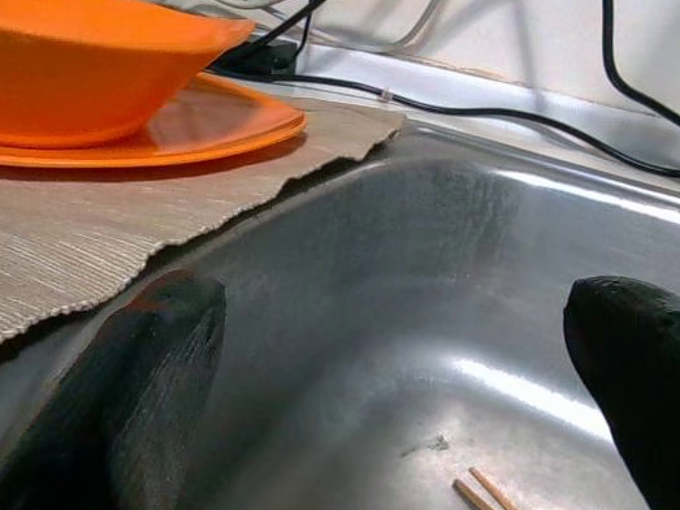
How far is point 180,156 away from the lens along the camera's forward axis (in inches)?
9.19

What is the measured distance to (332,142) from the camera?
297 millimetres

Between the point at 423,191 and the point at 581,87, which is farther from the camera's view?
the point at 581,87

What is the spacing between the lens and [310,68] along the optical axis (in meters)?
0.496

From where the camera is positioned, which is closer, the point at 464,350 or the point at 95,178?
the point at 95,178

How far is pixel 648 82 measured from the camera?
0.391m

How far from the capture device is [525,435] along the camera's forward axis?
36.8 cm

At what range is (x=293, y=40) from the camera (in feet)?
1.582

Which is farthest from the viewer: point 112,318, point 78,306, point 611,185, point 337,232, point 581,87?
point 581,87

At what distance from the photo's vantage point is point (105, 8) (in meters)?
0.325

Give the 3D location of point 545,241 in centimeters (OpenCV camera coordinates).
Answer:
(14.2, -1.0, 35.6)

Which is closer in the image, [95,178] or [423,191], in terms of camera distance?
[95,178]

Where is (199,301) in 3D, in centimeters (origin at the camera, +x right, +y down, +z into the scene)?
(-2.3, 0.7, 8.6)

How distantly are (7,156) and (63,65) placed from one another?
0.158ft

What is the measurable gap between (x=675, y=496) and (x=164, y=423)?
0.072 metres

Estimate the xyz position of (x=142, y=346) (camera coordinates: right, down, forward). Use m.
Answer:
(-0.026, 0.012, 0.070)

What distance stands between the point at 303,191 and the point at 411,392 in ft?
0.629

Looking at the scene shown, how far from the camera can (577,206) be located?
1.123 feet

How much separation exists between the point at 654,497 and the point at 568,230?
11.74 inches

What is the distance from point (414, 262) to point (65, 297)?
257 millimetres

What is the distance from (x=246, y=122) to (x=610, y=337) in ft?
0.819

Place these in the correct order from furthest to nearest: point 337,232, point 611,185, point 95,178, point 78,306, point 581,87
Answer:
point 581,87 > point 611,185 > point 337,232 > point 95,178 > point 78,306

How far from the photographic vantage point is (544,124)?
416 mm
